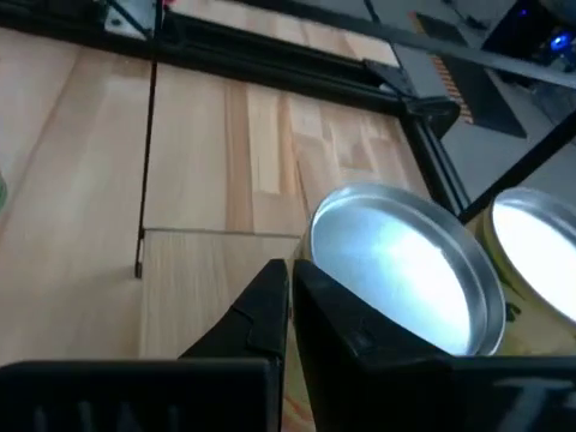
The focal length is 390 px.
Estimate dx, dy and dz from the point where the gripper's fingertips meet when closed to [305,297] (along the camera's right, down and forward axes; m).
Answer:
(0.002, -0.001, -0.024)

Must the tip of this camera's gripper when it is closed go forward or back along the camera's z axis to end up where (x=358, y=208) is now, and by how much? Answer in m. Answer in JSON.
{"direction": "forward", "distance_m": 0.029}

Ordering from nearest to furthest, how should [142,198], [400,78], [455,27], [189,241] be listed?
[189,241] → [142,198] → [400,78] → [455,27]

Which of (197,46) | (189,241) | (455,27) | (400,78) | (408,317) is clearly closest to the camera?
(408,317)

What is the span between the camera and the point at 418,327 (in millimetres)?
119

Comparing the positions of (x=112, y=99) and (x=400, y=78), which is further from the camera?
(x=400, y=78)

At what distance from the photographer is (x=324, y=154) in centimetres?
38.0

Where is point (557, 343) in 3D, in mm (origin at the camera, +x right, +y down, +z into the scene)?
(99, 47, 150)

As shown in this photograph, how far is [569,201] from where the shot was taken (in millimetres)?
2219

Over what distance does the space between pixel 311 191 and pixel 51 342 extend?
224 mm

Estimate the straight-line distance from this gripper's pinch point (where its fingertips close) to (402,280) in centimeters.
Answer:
3.9

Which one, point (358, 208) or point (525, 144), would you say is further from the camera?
point (525, 144)

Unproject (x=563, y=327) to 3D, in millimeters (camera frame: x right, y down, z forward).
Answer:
(97, 39, 145)

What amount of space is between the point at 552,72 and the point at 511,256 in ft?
0.283

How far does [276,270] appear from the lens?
0.315ft

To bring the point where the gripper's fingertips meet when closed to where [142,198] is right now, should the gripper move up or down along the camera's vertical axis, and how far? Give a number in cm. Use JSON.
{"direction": "up", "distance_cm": 3.2}

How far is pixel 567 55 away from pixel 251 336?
3818 millimetres

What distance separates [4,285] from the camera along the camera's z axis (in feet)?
0.685

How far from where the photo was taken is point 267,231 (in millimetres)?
300

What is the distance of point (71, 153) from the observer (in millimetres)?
279

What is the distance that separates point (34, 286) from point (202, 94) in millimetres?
232

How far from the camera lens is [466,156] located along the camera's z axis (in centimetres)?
215.6

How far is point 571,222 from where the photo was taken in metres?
0.186

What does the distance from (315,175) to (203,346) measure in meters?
0.303

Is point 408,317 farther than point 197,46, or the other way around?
point 197,46

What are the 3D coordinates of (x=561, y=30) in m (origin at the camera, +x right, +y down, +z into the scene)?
(1.921, -1.310, 2.893)

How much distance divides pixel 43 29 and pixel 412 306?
38.9 centimetres
